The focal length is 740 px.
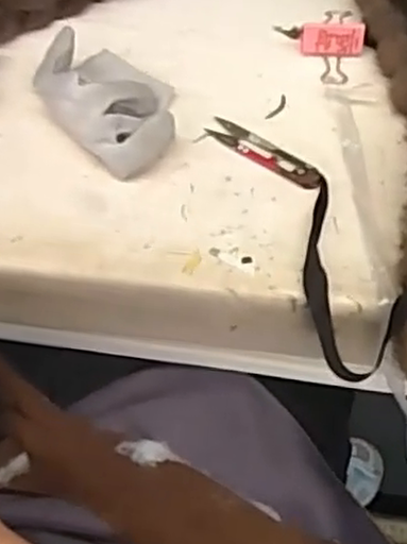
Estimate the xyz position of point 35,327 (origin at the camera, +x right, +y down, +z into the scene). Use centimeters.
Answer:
(-13.2, 4.3, 58.5)

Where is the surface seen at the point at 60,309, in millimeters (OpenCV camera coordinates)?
(-104, 27, 543)

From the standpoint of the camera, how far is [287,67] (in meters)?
0.627

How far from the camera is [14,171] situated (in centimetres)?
56.1

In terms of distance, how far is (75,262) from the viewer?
1.659 ft

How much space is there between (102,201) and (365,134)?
0.205m

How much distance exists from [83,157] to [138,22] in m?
0.190

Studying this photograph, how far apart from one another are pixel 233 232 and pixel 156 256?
5.6 cm

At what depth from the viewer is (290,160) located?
0.553 m

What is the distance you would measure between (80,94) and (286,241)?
19.5 cm

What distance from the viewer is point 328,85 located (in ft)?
1.973

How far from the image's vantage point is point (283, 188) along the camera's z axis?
53.9 cm

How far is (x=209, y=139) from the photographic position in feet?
1.877

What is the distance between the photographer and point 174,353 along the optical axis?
577 mm

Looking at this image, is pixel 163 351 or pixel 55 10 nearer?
pixel 163 351

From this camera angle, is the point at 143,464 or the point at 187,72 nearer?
the point at 143,464

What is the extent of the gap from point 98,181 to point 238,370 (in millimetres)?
179

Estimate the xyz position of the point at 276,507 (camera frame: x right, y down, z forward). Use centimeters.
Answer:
(5.2, 16.7, 54.5)

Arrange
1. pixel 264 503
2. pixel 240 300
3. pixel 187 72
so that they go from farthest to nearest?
pixel 187 72 > pixel 264 503 > pixel 240 300

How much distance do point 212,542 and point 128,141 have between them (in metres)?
0.288

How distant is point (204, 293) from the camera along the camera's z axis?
0.490m

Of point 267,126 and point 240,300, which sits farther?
point 267,126

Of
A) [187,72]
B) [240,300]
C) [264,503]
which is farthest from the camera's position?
[187,72]
